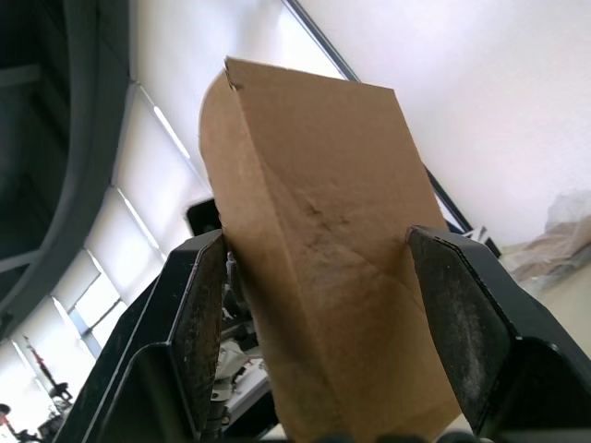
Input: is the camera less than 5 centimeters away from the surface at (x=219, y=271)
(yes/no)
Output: No.
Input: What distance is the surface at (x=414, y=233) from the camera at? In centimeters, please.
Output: 9.6
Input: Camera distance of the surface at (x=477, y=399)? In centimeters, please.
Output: 6.8
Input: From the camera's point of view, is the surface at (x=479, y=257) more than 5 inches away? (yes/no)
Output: No.
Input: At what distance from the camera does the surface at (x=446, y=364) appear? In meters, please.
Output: 0.080
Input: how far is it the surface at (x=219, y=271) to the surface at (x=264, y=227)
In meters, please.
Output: 0.015
